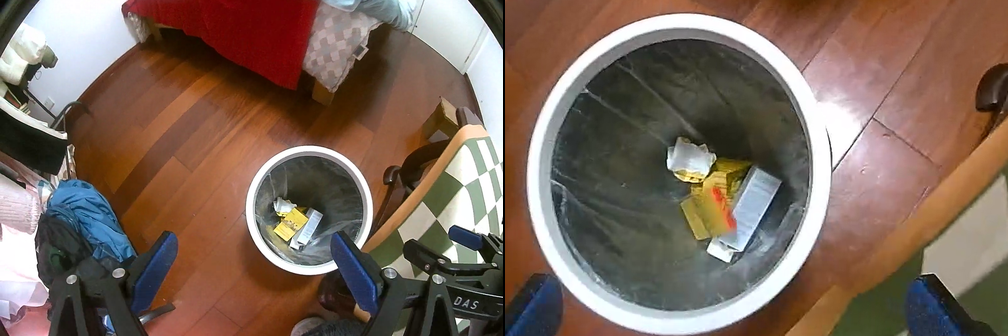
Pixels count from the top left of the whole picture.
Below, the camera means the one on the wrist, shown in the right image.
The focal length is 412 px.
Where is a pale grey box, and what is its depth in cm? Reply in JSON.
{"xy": [755, 203], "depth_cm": 49.4}
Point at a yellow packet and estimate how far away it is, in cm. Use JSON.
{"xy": [707, 217], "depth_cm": 52.7}
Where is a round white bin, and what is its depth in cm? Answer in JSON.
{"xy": [677, 21], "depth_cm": 31.9}
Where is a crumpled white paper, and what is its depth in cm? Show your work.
Pixel: (689, 157)
Endpoints: (667, 152), (711, 170)
Size in pixels = √((711 - 667)² + (170 - 152)²) = 48 px
Real size ≈ 6.1 cm
Depth = focal length · real size / size in pixels = 412 · 6.1 / 48 = 52.4 cm
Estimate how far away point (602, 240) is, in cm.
37.5
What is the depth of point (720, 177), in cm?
52.7
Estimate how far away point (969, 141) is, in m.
0.528
